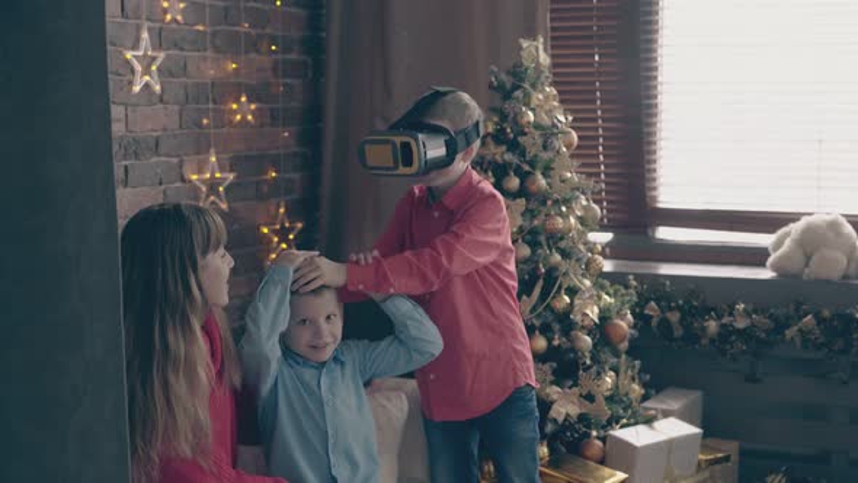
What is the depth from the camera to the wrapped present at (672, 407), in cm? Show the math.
Opposite edges: (642, 404), (702, 416)
Actual size across the line of sight ≈ 18.7 cm
Size in pixels = sqrt((702 - 642)^2 + (416 - 404)^2) = 61 px
Focal length ≈ 1030 px
Distance from the camera = focal length * actual size / size in pixels = 1030 * 18.7 / 61 = 315.8 cm
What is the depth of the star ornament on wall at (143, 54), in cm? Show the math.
Opposite edges: (142, 24), (158, 94)
Actual size across the line of sight ≈ 18.3 cm
Size in pixels = sqrt((158 - 142)^2 + (94 - 24)^2) = 72 px
Distance from the camera = focal length * actual size / size in pixels = 1030 * 18.3 / 72 = 261.8 cm
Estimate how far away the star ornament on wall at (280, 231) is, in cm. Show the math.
Opposite edges: (264, 257), (303, 223)
Actual size across the line of sight ≈ 16.5 cm
Size in pixels = sqrt((303 - 264)^2 + (257 - 223)^2) = 52 px
Distance from the camera = focal length * actual size / size in pixels = 1030 * 16.5 / 52 = 326.8 cm
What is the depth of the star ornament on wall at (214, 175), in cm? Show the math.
Opposite edges: (192, 164), (229, 205)
Actual size across the line of sight ≈ 15.5 cm
Size in pixels = sqrt((229 - 192)^2 + (205 - 164)^2) = 55 px
Distance from the camera = focal length * actual size / size in pixels = 1030 * 15.5 / 55 = 290.3 cm
